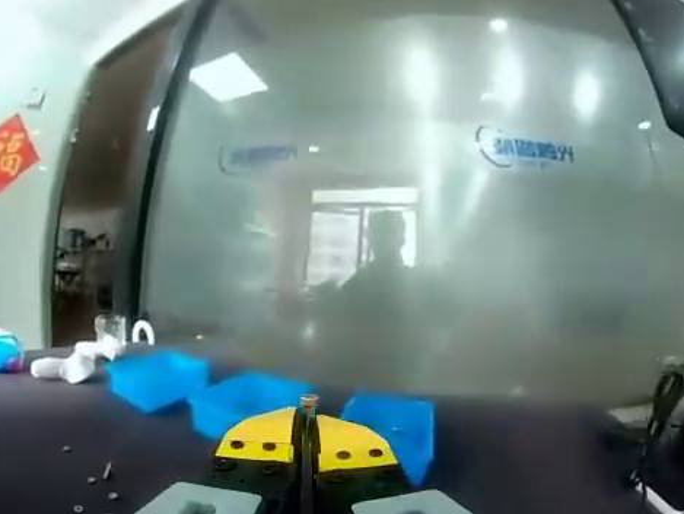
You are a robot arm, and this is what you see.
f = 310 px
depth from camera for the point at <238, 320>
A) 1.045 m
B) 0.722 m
B

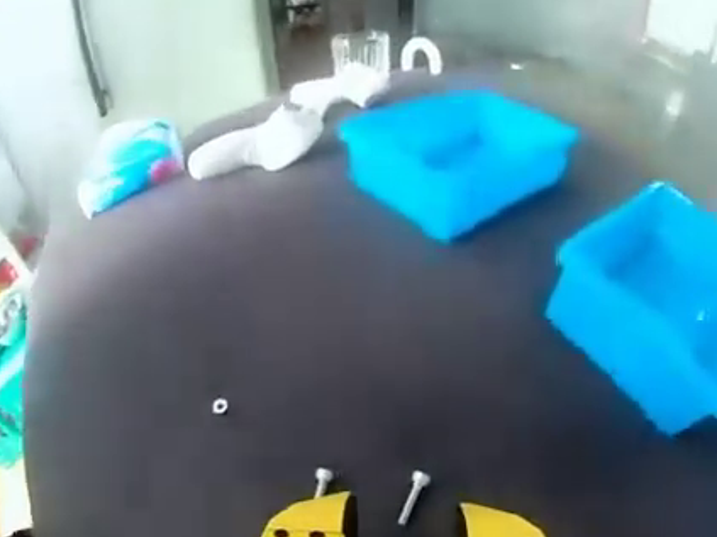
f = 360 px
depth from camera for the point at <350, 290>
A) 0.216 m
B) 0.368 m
A

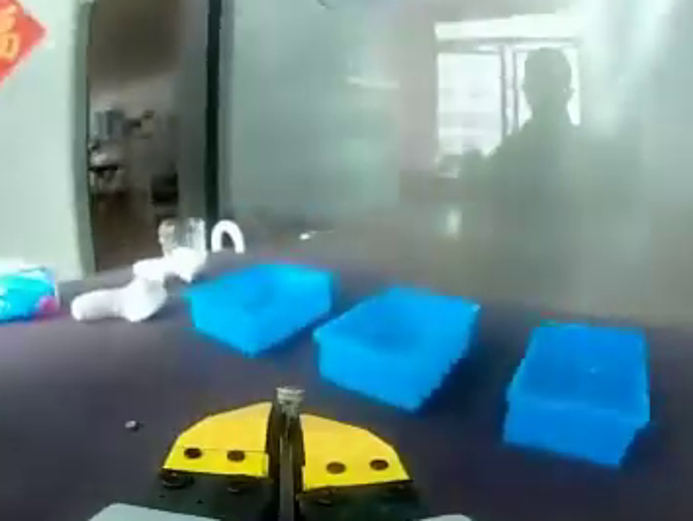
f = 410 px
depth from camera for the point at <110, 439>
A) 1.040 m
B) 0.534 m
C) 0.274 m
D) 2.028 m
C

